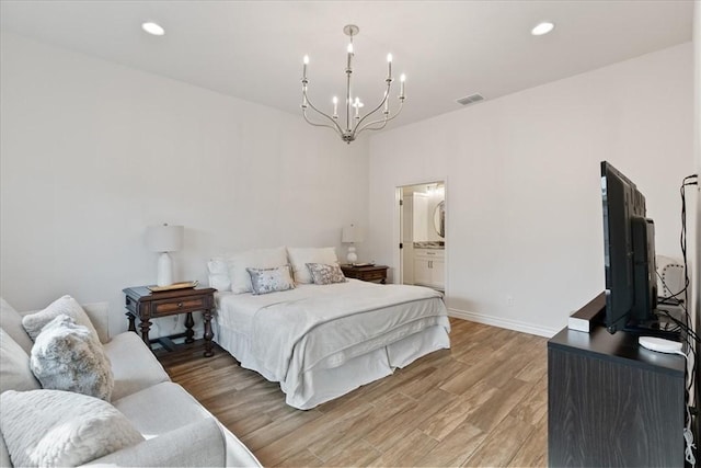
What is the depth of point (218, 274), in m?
3.629
